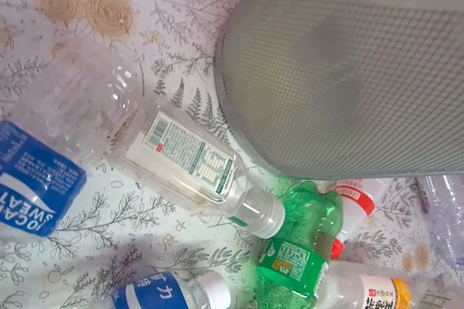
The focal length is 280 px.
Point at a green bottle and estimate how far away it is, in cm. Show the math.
Pixel: (294, 258)
Endpoints: (258, 258), (322, 279)
Span in pixels = √((322 − 258)² + (279 − 258)²) = 67 px
Real span ≈ 6.1 cm
Distance from the camera = focal length × real span / span in pixels = 280 × 6.1 / 67 = 25.5 cm
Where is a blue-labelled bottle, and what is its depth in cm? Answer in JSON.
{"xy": [19, 179], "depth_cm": 16.1}
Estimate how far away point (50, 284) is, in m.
0.22
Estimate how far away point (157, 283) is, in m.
0.21
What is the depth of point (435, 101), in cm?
15.1
